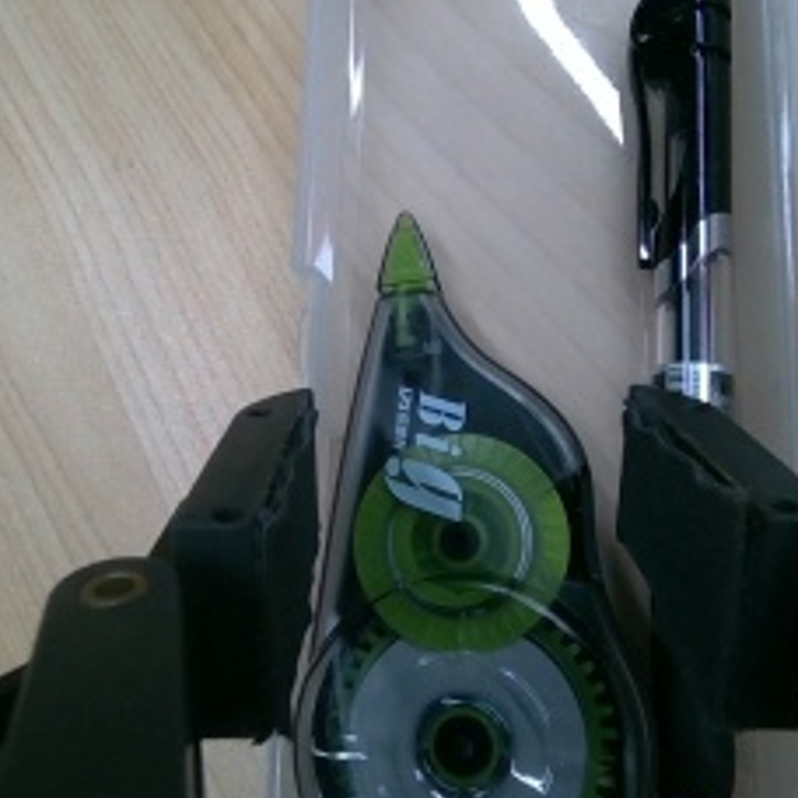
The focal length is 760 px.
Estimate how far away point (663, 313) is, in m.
0.122
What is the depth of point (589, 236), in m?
0.129
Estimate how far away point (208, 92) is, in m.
0.142
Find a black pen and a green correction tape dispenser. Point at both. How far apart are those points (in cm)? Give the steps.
Black pen: pixel (680, 22), depth ≈ 12.5 cm
Green correction tape dispenser: pixel (474, 712), depth ≈ 8.4 cm
Difference in the image plane ≈ 10.4 cm
Depth difference = 12.5 − 8.4 = 4.1 cm
Total distance = √(difference in the image plane² + depth difference²) = √(10.4² + 4.1²) = 11.2 cm
